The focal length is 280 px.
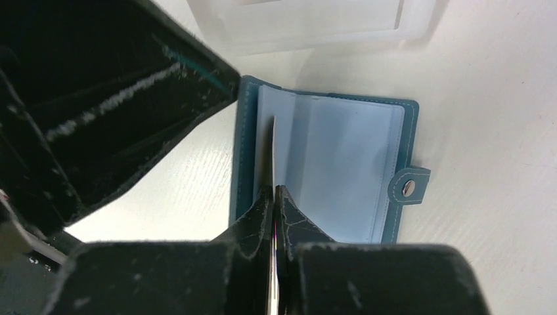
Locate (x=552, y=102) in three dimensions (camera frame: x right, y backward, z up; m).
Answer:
(0.164, -0.168, 0.033)

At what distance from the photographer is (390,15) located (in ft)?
0.572

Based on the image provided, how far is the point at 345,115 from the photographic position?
0.188 meters

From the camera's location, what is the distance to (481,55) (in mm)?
171

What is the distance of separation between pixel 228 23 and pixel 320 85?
7.4 centimetres

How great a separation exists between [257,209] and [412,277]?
0.258 feet

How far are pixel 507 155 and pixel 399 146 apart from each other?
0.066 metres

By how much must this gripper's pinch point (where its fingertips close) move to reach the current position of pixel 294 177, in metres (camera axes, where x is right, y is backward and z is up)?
(0.014, -0.046, 0.004)

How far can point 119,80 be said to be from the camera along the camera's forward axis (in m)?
0.079

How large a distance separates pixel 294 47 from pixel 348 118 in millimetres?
59

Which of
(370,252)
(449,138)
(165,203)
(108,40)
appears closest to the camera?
(370,252)

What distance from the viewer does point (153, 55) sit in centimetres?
8.4

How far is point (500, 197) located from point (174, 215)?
229mm

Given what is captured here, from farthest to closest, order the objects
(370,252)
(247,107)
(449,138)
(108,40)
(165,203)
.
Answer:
(165,203)
(449,138)
(247,107)
(108,40)
(370,252)

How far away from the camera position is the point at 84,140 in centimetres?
7.5

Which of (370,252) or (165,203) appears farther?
(165,203)

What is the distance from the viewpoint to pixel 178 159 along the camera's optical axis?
0.709 ft

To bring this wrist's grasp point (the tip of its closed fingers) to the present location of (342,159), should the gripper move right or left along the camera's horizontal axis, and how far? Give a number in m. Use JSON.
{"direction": "right", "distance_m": 0.046}

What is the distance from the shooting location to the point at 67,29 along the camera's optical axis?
0.219 ft

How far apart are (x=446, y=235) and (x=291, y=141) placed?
122 millimetres

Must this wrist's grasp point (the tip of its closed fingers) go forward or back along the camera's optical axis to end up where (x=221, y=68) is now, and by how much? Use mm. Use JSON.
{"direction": "back", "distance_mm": 41}

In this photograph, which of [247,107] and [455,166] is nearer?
[247,107]

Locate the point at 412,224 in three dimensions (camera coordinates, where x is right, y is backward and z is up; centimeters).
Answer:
(9.3, -19.3, -4.5)

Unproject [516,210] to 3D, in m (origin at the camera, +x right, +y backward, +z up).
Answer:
(0.153, -0.180, -0.033)

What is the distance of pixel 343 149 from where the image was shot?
7.48 inches

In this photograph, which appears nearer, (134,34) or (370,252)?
(370,252)

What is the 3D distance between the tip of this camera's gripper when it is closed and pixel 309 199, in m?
0.055
